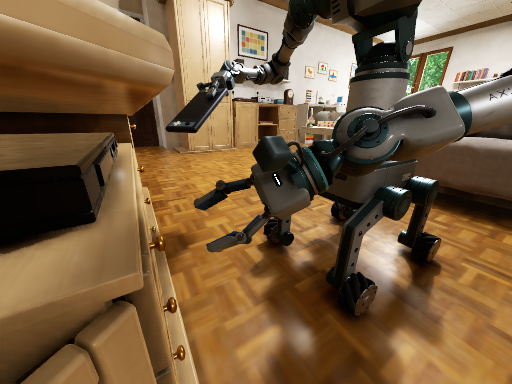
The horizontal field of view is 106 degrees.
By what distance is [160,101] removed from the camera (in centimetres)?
314.3

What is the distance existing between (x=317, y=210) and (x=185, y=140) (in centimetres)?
270.0

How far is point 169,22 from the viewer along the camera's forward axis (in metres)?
2.78

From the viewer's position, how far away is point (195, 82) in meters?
2.80

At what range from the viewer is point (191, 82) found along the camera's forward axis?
2.77 m

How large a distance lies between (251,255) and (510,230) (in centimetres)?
133.5

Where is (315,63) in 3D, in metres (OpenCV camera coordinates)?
(1.368, -2.954, 4.471)

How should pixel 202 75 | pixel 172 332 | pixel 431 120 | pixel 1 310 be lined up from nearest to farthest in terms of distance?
pixel 1 310, pixel 431 120, pixel 172 332, pixel 202 75

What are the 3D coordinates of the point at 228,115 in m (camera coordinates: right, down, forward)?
(-0.450, -1.252, 3.183)

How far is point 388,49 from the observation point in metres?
0.55

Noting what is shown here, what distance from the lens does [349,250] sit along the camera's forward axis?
0.53 m

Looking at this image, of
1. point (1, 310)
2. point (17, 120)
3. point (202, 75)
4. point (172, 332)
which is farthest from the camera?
point (202, 75)

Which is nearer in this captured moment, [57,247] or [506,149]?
[57,247]

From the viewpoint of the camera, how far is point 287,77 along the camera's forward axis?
3.96 metres

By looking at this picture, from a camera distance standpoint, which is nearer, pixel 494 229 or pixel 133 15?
pixel 494 229

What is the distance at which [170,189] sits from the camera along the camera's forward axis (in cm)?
150.3

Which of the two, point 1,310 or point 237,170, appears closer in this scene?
point 1,310

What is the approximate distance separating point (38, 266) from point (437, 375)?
702mm

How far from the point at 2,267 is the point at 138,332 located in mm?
92

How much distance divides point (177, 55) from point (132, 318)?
3.42 metres

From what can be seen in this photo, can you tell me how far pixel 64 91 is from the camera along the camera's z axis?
0.314 feet

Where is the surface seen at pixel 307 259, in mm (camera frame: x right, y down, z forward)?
(203, 266, 767)

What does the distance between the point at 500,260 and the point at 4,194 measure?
1.35 m
